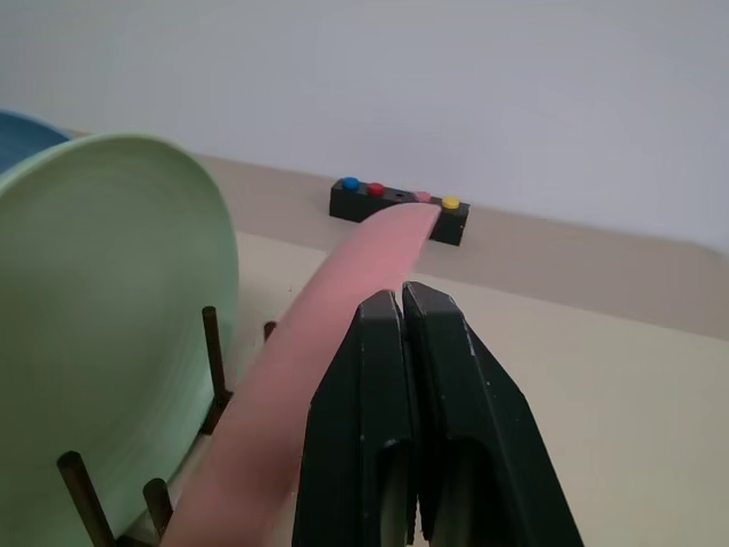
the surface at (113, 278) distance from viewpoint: 19.7 centimetres
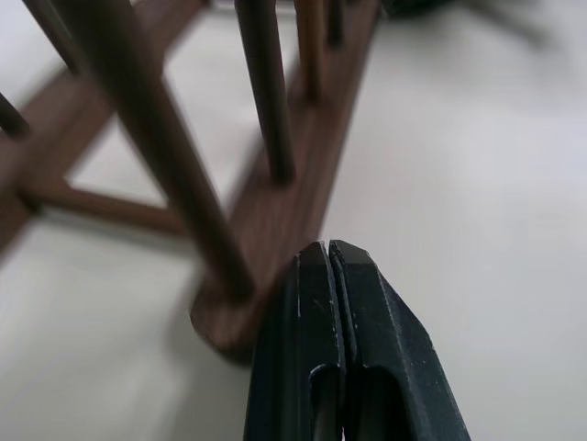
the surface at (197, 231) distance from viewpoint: 7.3 centimetres
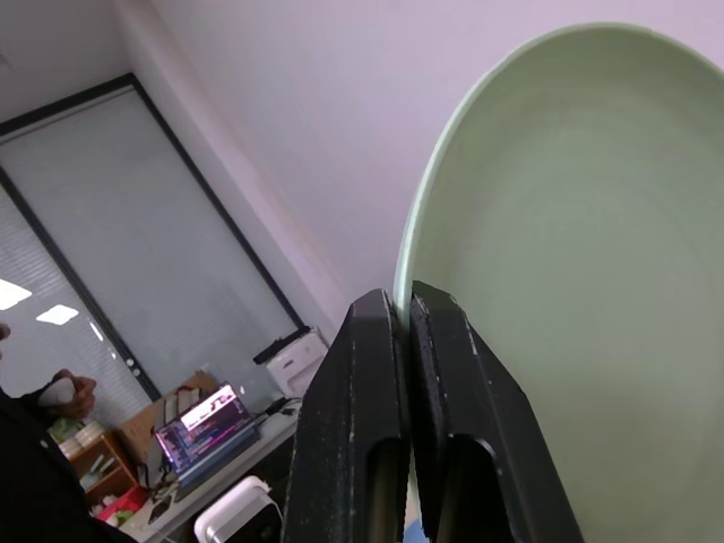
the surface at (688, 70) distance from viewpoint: 13.9 centimetres
